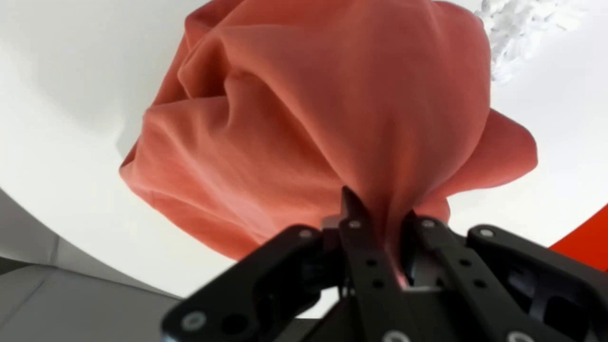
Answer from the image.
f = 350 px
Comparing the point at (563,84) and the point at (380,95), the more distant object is the point at (563,84).
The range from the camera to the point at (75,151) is 0.369m.
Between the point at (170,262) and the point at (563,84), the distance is 0.514m.
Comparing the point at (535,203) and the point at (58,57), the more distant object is the point at (535,203).
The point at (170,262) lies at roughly 0.431m from the camera.
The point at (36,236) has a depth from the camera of 0.675m.
